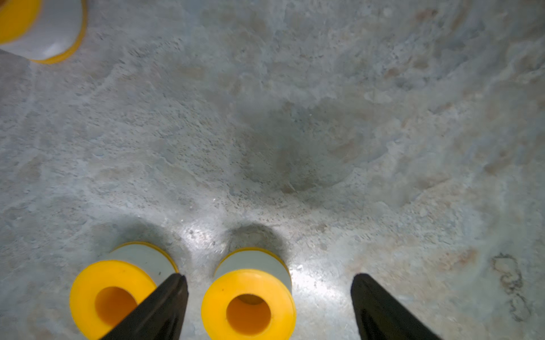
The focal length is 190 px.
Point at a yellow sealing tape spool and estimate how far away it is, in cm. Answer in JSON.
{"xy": [248, 305], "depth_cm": 13.5}
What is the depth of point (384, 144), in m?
0.130
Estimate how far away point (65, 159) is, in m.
0.137
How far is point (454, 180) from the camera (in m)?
0.131
